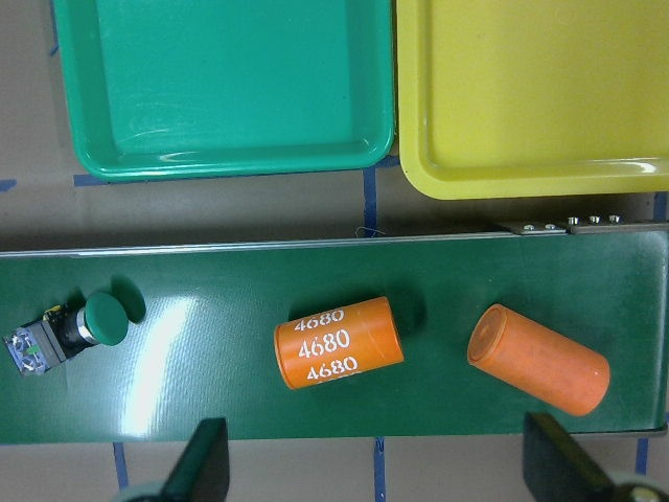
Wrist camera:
(1) Does the green button at 106,318 lie closer than 100 mm to the tips of the claw?
[A] No [B] Yes
Solution: [A] No
(2) Tell me which way, left or right, the TCP should go for the orange plastic cylinder at 512,347.
[A] right [B] left
Solution: [A] right
(3) Approach-axis distance from fingertips to the orange plastic cylinder at 512,347, please.
[A] 74 mm [B] 152 mm
Solution: [B] 152 mm
